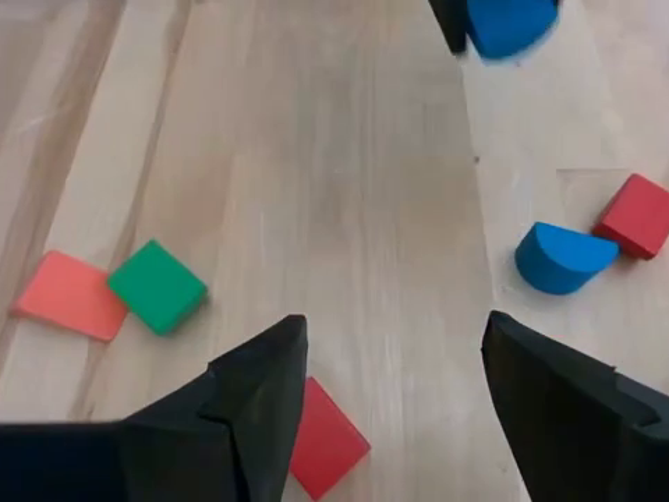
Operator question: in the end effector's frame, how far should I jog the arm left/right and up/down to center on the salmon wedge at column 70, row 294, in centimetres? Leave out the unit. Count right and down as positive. [-14.2, 3.4]
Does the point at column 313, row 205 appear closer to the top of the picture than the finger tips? Yes.
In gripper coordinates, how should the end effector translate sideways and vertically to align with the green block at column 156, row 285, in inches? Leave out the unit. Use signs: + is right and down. [-4.1, 1.2]
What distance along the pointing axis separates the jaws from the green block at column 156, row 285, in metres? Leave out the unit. 0.093
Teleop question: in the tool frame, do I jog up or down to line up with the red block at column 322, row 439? down
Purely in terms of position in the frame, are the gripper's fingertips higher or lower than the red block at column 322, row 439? Higher.
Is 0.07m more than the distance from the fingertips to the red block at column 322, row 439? No.
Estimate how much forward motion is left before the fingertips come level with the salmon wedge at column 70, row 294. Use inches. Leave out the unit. 3.5
